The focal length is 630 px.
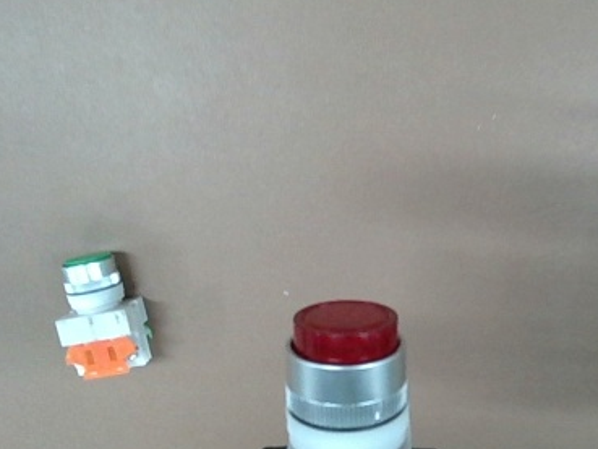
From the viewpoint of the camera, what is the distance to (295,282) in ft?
1.17

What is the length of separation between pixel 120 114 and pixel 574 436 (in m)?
0.32

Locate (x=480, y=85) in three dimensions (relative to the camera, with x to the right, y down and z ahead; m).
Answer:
(0.097, -0.074, 0.331)

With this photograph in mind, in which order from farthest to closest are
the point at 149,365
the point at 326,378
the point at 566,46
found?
the point at 149,365 → the point at 566,46 → the point at 326,378

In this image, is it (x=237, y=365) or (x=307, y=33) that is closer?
(x=307, y=33)

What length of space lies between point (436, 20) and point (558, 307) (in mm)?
173

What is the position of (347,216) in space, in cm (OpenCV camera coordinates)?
(2.7, -0.4, 34.7)

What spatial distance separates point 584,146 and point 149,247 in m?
0.24

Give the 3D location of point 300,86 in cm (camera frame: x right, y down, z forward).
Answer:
(0.2, -7.2, 33.9)

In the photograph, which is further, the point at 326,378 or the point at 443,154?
the point at 443,154

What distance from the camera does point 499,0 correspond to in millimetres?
324

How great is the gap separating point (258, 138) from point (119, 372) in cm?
14.4

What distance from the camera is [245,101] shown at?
1.123 ft

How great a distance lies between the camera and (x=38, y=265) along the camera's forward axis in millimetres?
365

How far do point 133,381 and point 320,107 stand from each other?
7.41 inches

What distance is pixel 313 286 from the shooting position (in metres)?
0.35

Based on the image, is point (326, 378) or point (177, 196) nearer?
point (326, 378)

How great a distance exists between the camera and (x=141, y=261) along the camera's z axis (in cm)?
36.0

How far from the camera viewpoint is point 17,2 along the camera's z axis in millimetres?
345

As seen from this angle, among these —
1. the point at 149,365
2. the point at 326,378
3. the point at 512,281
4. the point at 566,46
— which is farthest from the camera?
the point at 149,365

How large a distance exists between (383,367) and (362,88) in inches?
9.10

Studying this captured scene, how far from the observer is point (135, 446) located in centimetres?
37.8

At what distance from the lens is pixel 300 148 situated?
0.34 m
